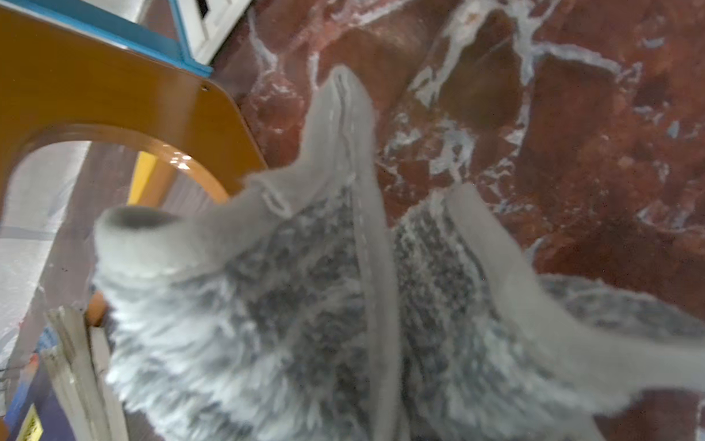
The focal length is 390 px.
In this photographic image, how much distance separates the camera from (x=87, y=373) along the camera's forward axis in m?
0.369

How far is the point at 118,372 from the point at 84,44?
21.1 cm

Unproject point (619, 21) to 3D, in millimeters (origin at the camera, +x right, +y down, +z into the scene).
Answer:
(98, -68, 135)

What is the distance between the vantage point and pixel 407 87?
7.70 inches

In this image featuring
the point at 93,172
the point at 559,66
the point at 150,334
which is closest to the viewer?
the point at 150,334

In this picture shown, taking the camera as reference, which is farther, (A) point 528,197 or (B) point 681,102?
(A) point 528,197

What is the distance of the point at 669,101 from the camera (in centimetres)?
12.5

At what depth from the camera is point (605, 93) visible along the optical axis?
0.138 meters

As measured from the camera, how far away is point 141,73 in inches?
9.49

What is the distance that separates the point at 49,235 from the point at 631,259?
2.449 feet

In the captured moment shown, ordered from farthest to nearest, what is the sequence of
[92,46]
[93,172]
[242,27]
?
[93,172] > [242,27] > [92,46]

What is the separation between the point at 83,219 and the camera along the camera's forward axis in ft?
1.663

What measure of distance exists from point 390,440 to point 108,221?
68 millimetres

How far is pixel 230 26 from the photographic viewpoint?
289 millimetres

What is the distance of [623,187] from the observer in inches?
5.21

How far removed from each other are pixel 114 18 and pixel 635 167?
12.47 inches

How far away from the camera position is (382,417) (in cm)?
7.6

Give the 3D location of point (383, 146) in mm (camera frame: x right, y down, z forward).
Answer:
(17, -36, 204)

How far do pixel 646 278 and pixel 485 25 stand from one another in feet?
0.382

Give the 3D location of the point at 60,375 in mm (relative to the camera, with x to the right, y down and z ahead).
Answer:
(-264, 132, 369)

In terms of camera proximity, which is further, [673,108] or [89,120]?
[89,120]

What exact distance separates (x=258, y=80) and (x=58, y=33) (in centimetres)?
10.9

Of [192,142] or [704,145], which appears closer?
[704,145]
